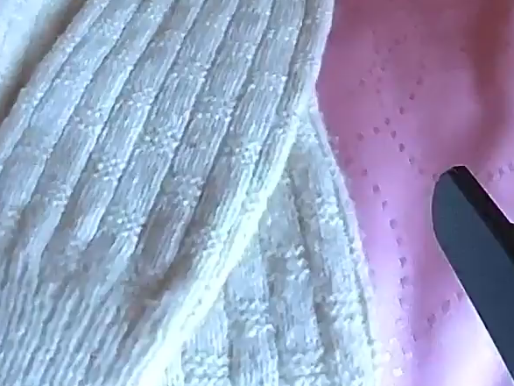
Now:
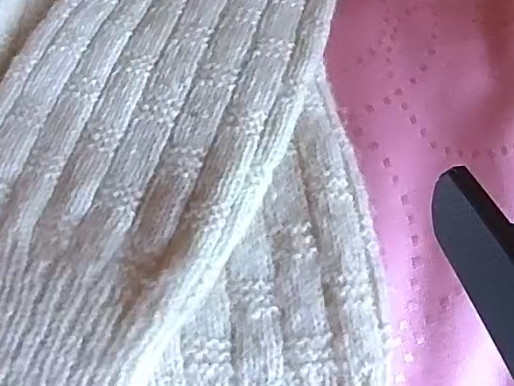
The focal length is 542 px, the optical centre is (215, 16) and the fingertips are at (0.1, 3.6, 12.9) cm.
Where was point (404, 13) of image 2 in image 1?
[394, 43]
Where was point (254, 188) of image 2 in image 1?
[250, 214]
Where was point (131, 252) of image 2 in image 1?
[135, 274]
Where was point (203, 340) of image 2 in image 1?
[203, 357]
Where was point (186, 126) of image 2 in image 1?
[185, 157]
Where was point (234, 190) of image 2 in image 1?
[230, 216]
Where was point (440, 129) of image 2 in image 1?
[428, 156]
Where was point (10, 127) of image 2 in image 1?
[18, 157]
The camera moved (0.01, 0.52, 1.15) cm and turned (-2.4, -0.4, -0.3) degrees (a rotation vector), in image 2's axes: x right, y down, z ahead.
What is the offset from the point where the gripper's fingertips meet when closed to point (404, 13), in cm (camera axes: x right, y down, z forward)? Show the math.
In image 1: (394, 43)
Lens distortion: small
Corrected for the turn = (394, 43) rotated by (2.4, 0.4, 0.3) degrees = (398, 21)
Shift in y = 21 - 13 = 8 px, too small to triangulate
Estimated depth ≈ 27.2 cm
Right of the camera ≈ 10.0 cm
Down from the camera ≈ -0.1 cm
Offset = (right, down, depth) - fingertips = (10.0, -0.1, 27.2) - (0.1, 3.6, 12.9) = (9.9, -3.7, 14.3) cm
Would the fingertips close on that exact spot? no
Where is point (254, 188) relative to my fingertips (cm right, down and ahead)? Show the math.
In image 1: (250, 214)
Lens distortion: small
Corrected for the turn = (250, 214) rotated by (2.4, 0.4, 0.3) degrees = (252, 189)
Shift in x = 252 - 254 = -2 px, too small to triangulate
Estimated depth ≈ 17.2 cm
Right of the camera ≈ 1.3 cm
Down from the camera ≈ 5.7 cm
Offset = (right, down, depth) - fingertips = (1.3, 5.7, 17.2) - (0.1, 3.6, 12.9) = (1.2, 2.1, 4.3) cm
Would the fingertips close on that exact spot? no
